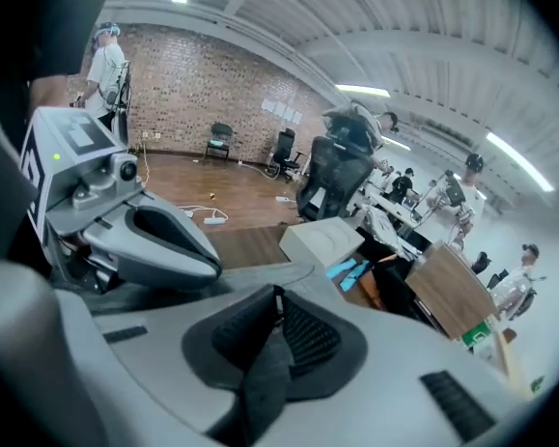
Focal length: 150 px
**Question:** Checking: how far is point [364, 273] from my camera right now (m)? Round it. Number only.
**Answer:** 0.4

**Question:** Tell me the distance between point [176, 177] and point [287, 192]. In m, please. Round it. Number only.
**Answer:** 1.9

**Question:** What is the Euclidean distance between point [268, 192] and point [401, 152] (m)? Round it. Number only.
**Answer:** 4.2

